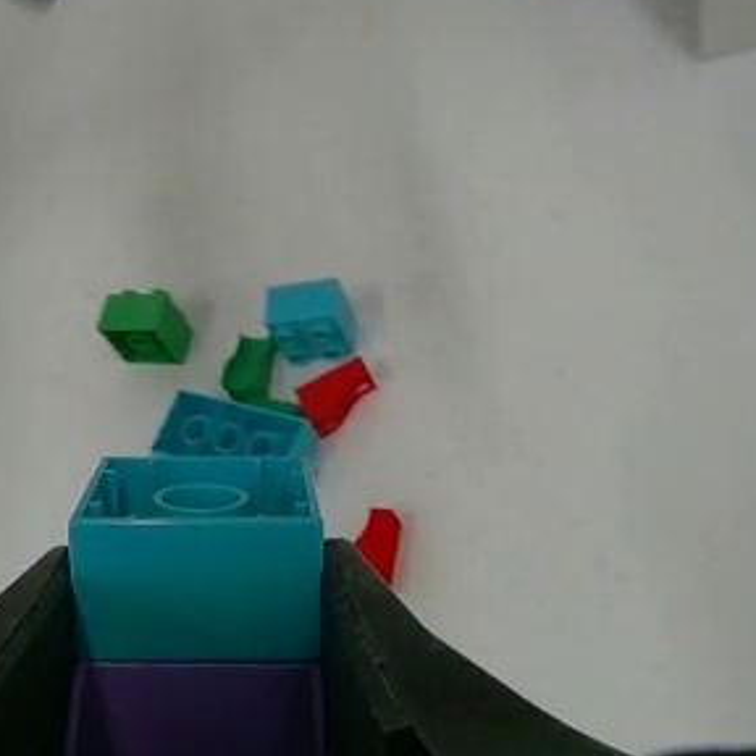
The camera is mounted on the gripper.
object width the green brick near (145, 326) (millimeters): 42
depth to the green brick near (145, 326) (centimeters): 46
